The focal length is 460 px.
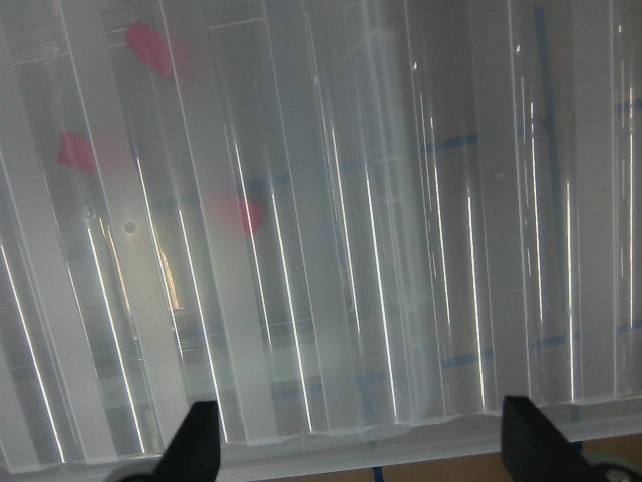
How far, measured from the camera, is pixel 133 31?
1.091 ft

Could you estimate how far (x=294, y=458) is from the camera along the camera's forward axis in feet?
1.191

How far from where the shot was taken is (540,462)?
11.9 centimetres

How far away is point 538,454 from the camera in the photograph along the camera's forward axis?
0.395 feet

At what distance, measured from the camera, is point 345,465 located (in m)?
0.361

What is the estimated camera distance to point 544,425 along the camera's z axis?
0.125 metres
